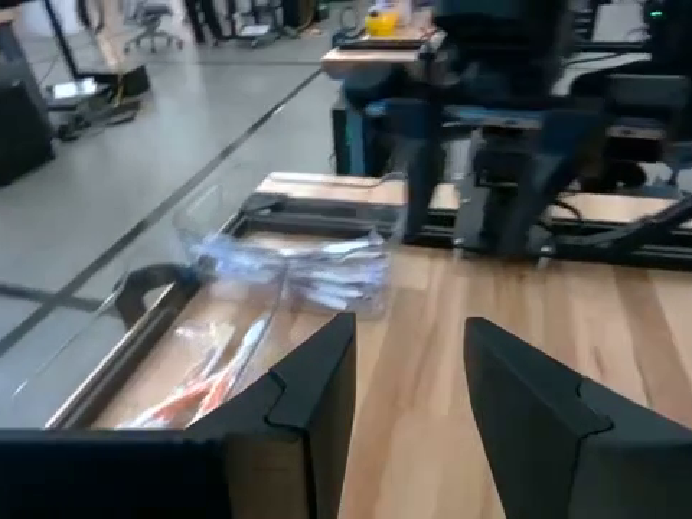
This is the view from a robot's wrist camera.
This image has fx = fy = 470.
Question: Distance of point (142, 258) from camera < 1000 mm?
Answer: no

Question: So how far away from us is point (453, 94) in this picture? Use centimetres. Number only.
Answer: 26.8

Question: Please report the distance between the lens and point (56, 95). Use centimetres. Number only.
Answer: 378.9

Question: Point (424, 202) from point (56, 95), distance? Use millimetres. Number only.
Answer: 4403

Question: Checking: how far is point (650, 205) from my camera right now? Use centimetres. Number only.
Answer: 65.8

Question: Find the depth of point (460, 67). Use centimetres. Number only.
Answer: 25.9

